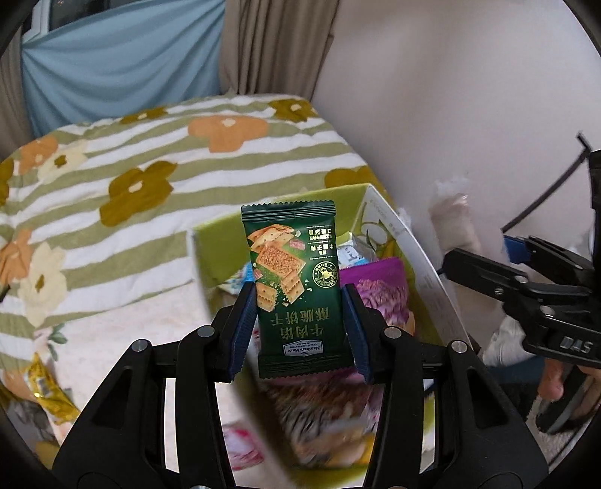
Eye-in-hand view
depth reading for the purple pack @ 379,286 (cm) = 22.4
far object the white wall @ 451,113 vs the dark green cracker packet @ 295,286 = white wall
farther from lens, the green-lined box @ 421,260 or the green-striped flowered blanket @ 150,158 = green-striped flowered blanket
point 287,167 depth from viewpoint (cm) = 75.9
